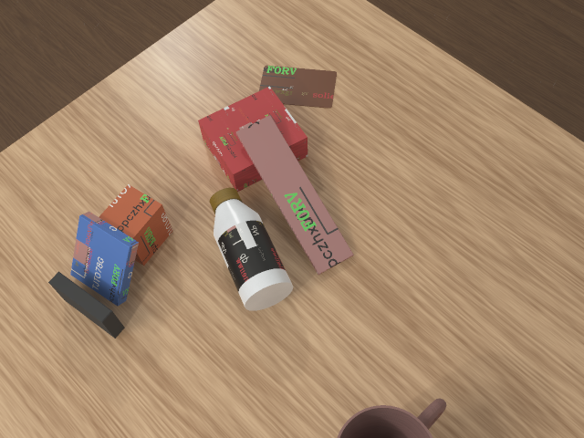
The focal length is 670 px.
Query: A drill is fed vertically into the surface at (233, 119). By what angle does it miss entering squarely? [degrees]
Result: 0°
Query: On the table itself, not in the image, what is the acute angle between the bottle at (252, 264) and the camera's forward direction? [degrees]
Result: 20°
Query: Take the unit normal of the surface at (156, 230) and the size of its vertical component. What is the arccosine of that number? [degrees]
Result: 90°
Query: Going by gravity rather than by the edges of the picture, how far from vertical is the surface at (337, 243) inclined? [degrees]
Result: 74°
